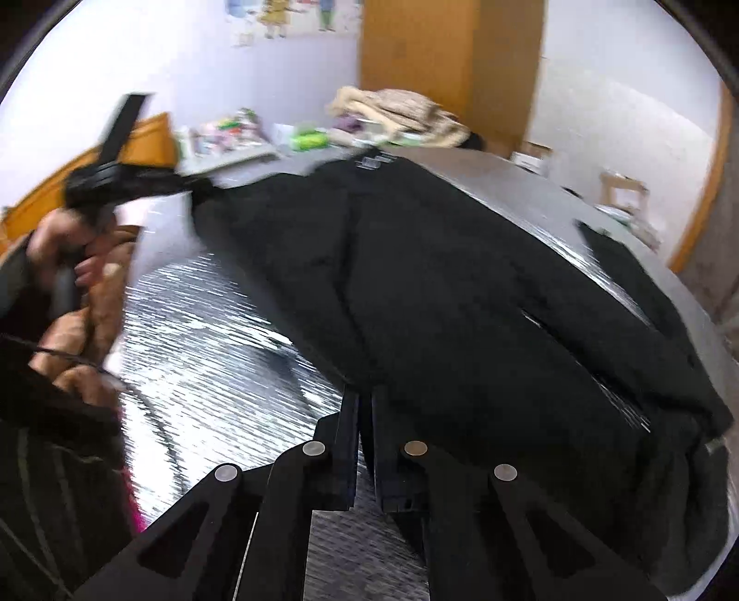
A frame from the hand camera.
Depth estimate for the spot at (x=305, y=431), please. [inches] 5.4
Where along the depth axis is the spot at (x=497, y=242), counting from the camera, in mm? 241
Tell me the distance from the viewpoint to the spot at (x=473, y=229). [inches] 10.0
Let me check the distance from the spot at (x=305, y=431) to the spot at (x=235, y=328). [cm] 8.9
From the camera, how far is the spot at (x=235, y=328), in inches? 7.1
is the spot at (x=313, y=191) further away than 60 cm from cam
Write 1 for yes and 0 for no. 0
